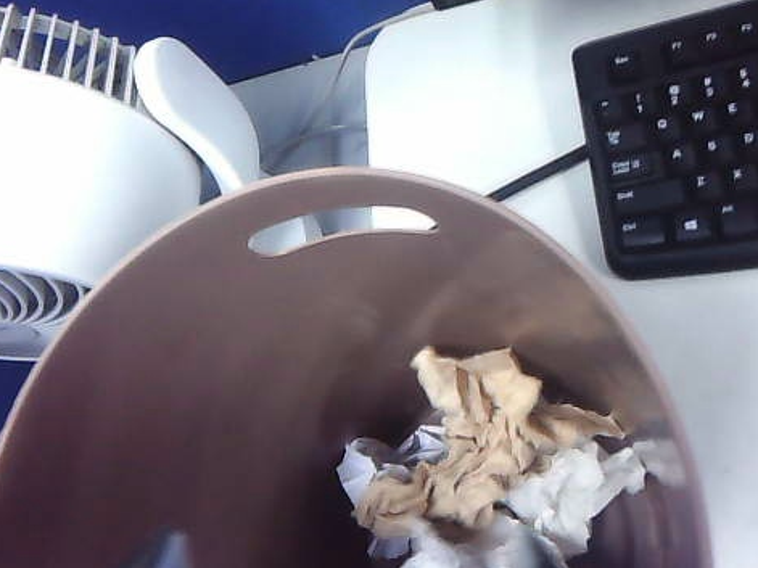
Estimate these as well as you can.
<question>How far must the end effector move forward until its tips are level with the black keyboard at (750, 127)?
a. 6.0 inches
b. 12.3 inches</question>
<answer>b</answer>
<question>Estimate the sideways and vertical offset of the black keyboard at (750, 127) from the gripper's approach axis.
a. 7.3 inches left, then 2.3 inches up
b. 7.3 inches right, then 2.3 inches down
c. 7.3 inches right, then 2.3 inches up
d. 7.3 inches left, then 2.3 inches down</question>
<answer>b</answer>
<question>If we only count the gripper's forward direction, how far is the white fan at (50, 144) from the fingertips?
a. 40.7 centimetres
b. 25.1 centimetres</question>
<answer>b</answer>
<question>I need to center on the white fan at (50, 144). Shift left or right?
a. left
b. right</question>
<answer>a</answer>
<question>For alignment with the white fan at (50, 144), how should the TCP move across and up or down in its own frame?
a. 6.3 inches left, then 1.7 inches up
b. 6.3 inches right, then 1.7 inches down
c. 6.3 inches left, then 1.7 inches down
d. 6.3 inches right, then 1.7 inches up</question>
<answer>c</answer>
